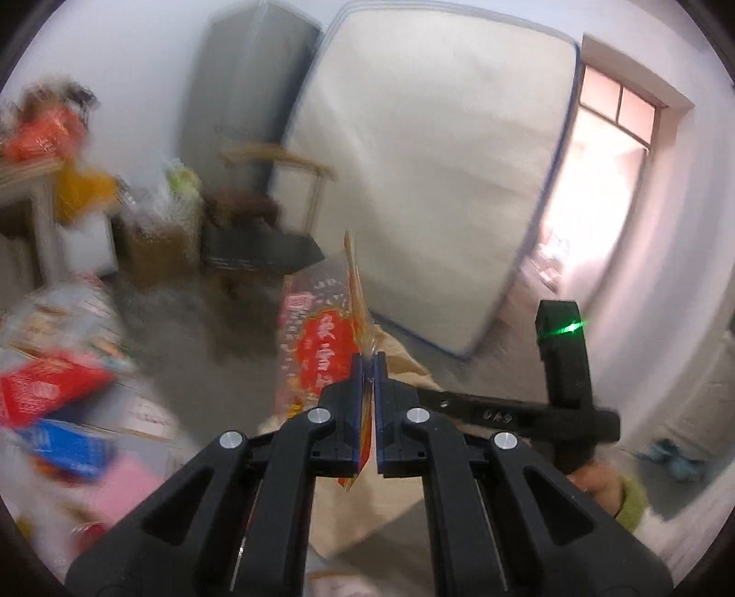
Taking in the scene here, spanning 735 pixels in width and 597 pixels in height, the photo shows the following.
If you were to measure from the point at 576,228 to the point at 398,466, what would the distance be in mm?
3850

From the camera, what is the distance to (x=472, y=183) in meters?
1.138

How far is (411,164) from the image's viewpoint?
123.3 cm

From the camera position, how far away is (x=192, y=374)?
82.7 cm

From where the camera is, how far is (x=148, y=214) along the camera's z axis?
1055mm

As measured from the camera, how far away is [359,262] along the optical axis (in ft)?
4.797

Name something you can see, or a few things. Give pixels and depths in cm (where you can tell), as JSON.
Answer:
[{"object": "red-printed snack bag", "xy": [322, 349], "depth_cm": 18.0}, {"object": "cluttered table", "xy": [55, 395]}]

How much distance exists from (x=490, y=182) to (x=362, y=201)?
2.084ft

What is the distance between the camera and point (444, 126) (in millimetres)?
1121

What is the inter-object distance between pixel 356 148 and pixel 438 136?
0.433 metres

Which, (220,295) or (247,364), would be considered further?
(220,295)

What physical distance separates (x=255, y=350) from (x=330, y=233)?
29.71 inches

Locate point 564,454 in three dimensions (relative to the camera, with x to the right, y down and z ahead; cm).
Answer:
(12.6, 10.4, 12.7)

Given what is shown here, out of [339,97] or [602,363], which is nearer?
[339,97]

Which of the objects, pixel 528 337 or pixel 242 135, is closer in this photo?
pixel 242 135

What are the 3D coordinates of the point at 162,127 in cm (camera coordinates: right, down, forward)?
(-140.4, -112.6, 128.1)

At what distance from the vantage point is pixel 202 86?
117.2 centimetres

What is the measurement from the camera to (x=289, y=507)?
0.139ft
